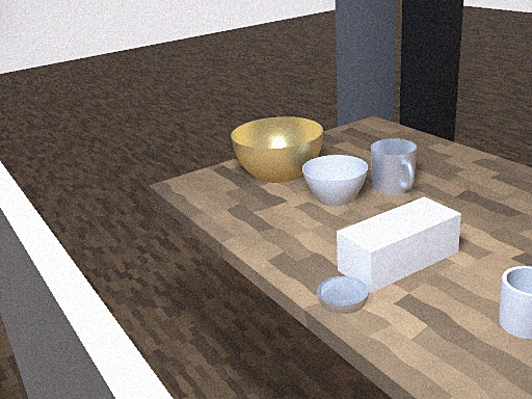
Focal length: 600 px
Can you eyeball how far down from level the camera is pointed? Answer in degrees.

roughly 26°

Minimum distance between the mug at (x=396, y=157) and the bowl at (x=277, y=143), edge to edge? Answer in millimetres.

roughly 94 mm

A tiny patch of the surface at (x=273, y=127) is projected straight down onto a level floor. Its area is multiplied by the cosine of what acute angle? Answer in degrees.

roughly 81°

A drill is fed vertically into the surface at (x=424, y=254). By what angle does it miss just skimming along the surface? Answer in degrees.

roughly 0°

